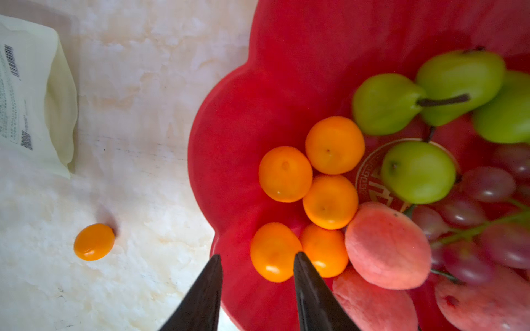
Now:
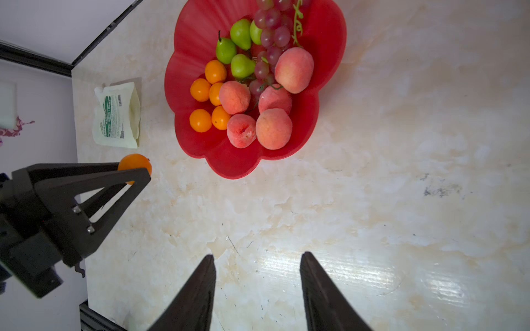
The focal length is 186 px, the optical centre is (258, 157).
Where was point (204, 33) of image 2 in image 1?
[346, 31]
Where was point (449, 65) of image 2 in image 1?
out of view
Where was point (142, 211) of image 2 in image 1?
[85, 280]
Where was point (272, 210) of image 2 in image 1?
out of view
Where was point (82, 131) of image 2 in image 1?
out of view
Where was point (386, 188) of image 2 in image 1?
out of view
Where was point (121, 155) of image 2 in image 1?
[26, 169]
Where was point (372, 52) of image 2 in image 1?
out of view
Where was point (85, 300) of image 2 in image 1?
out of view
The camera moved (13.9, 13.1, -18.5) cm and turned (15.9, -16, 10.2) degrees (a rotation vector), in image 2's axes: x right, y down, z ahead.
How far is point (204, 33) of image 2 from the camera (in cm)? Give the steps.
Match in image 1: (346, 31)
Lens distortion: small, but non-square pixels can throw off triangulation
Depth ≈ 27.5 cm
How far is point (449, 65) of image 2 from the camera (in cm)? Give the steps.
Match in image 1: out of view, so can't triangulate
Depth ≈ 17.0 cm
